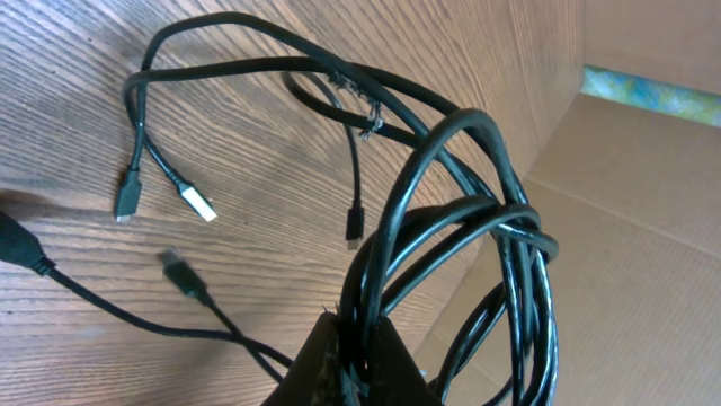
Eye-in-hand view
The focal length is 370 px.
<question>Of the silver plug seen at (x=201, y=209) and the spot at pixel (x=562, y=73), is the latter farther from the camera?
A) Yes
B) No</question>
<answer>A</answer>
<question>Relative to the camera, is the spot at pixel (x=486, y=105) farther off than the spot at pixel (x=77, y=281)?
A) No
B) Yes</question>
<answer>B</answer>
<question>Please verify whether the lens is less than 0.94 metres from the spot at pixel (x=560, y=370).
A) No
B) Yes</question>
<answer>B</answer>
